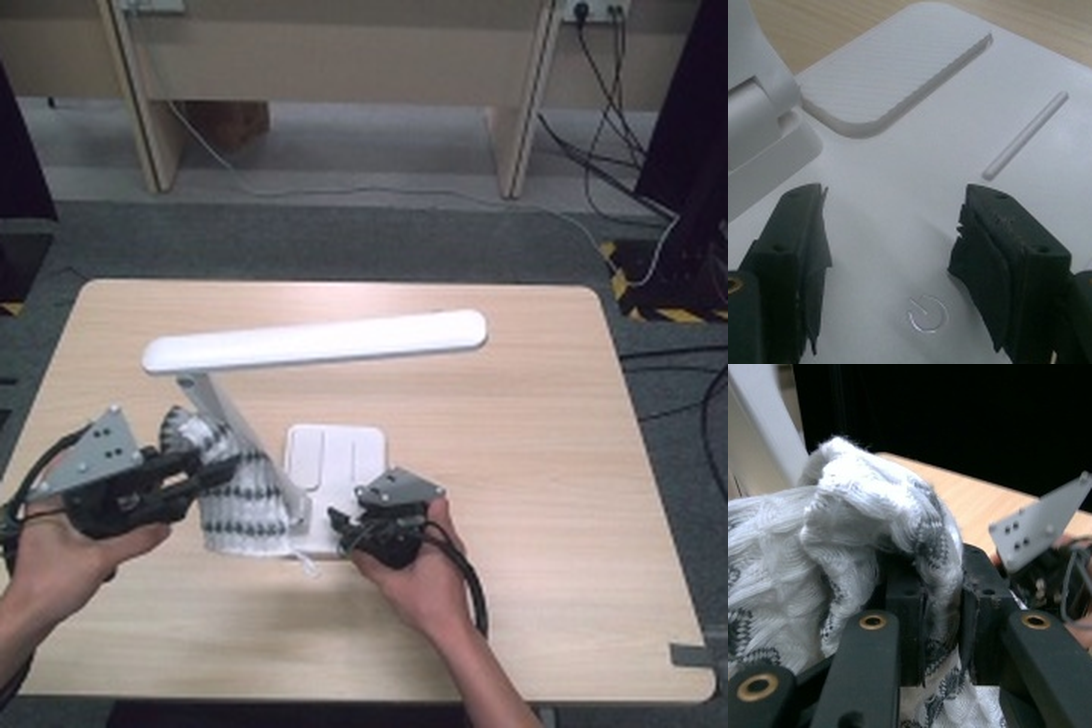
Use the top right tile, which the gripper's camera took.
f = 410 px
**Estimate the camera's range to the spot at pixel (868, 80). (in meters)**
0.149 m

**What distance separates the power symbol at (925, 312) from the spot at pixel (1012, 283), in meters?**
0.036 m

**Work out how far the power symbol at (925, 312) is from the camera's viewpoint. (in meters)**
0.102 m

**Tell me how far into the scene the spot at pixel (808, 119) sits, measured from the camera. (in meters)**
0.140 m

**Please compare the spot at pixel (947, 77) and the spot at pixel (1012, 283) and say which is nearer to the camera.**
the spot at pixel (1012, 283)

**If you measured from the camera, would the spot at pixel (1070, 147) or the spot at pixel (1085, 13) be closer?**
the spot at pixel (1070, 147)

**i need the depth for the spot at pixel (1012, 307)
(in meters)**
0.072 m

